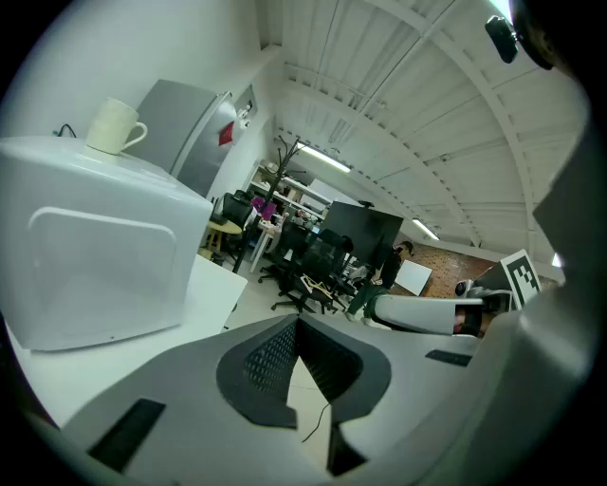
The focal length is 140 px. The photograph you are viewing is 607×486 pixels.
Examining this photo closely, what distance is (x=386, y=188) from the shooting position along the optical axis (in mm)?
3357

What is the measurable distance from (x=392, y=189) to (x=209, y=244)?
167.61 inches

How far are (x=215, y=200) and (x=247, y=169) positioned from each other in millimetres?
1289

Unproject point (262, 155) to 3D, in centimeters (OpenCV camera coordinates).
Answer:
(-93.3, -199.4, 312.2)

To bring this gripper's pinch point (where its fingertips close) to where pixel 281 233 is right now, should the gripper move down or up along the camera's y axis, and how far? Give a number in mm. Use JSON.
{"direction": "up", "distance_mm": 106}

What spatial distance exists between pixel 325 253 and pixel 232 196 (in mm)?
1559

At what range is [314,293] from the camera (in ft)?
4.93

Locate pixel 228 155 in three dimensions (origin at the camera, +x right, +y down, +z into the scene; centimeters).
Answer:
(-88.9, -100.8, 149.9)

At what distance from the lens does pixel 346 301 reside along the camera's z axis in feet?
9.54

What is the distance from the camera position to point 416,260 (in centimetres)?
410.6

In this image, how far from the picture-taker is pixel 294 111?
86.28 inches

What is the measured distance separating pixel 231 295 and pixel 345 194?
425.7 cm

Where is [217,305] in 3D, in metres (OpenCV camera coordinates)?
(-0.229, 0.187, 0.341)

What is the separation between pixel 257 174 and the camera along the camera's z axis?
9.919ft

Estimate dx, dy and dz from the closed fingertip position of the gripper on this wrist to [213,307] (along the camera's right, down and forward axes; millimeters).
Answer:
(-241, 133, 217)

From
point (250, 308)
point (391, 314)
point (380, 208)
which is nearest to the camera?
point (391, 314)

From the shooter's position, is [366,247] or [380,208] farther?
[380,208]

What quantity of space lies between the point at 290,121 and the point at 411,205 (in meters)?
3.75

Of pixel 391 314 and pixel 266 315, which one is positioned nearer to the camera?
pixel 391 314

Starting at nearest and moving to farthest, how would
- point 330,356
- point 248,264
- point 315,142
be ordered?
point 330,356
point 248,264
point 315,142

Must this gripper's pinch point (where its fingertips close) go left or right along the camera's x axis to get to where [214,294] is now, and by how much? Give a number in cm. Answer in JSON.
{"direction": "left", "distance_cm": 26.4}

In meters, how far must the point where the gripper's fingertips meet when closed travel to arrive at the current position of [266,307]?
1.75

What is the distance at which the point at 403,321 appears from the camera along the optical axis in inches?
3.68

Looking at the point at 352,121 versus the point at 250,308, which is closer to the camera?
the point at 250,308

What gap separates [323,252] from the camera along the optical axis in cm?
195.9

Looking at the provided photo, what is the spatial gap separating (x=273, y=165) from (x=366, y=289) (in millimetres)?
3061

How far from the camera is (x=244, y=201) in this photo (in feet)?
6.37
